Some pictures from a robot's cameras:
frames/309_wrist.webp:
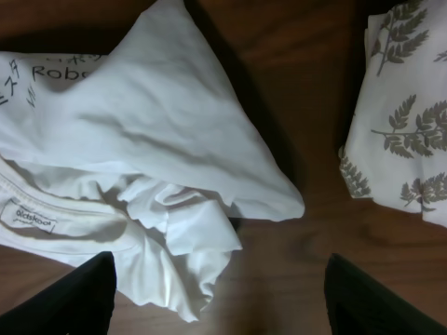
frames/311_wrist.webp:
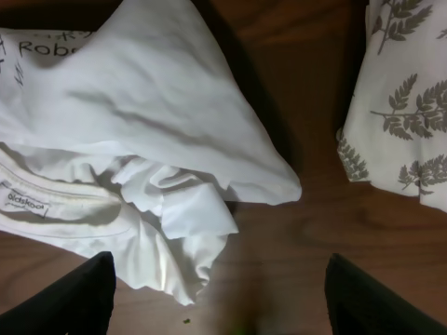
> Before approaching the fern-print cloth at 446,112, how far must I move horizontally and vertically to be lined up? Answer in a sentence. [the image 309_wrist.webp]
I'd say 17.4cm right and 1.3cm up.
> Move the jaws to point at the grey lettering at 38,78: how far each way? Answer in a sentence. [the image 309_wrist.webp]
Adjust 14.4cm left and 3.6cm up.
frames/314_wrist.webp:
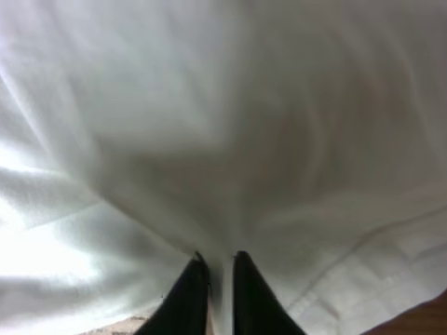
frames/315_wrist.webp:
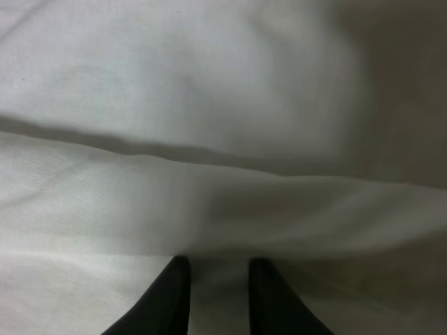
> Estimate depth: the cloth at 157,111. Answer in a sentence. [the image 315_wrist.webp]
The camera is 10.5cm from the cloth at 157,111.
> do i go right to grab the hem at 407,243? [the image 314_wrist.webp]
Yes
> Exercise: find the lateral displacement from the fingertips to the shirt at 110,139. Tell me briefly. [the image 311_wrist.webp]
8.9cm left, approximately.
